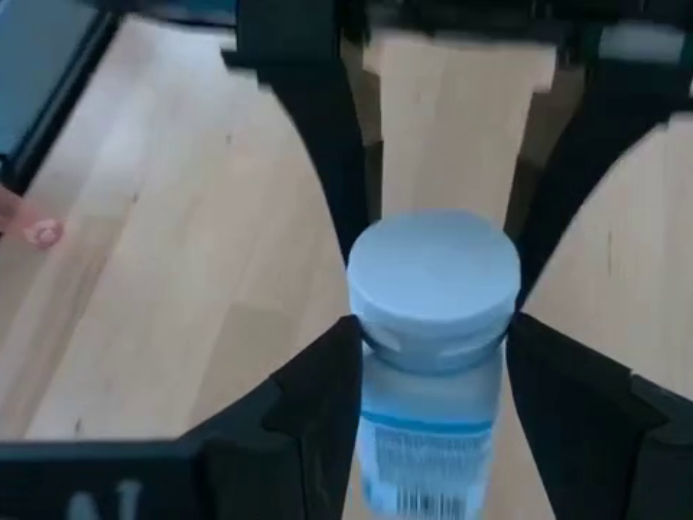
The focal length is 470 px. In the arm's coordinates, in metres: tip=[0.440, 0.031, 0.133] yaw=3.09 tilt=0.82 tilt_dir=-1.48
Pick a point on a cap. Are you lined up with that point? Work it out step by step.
Cap: pixel (433, 275)
Spot straight below the gripper: (442, 337)
Offset right in the image ≈ 0.000 m
Offset up in the image ≈ 0.008 m
Image right, in the arm's axes = (cos(yaw), sin(yaw)) = (cos(3.09), sin(3.09)) = (-0.999, 0.052)
Image up, in the arm's axes = (-sin(yaw), cos(yaw)) = (-0.052, -0.999)
Move = offset right · image right + offset up · image up = 0.000 · (-0.999, 0.052) + 0.008 · (-0.052, -0.999) = (0.000, -0.008) m
Goal = tip + move = (0.440, 0.031) + (0.000, -0.008) = (0.440, 0.023) m
Distance to move = √(0.000² + (-0.008)²) = 0.008 m
Lined up (within 0.02 m)? 0.008 < 0.02, so yes
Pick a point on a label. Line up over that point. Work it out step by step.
Label: pixel (420, 448)
Spot straight below the gripper: (442, 337)
Offset right in the image ≈ -0.007 m
Offset up in the image ≈ -0.024 m
Image right, in the arm's axes = (cos(yaw), sin(yaw)) = (cos(3.09), sin(3.09)) = (-0.999, 0.052)
Image up, in the arm's axes = (-sin(yaw), cos(yaw)) = (-0.052, -0.999)
Move = offset right · image right + offset up · image up = -0.007 · (-0.999, 0.052) + (-0.024) · (-0.052, -0.999) = (0.008, 0.024) m
Goal = tip + move = (0.440, 0.031) + (0.008, 0.024) = (0.448, 0.055) m
Distance to move = √(0.008² + 0.024²) = 0.025 m
Lined up to begin with (within 0.02 m)? 0.025 ≥ 0.02, so no
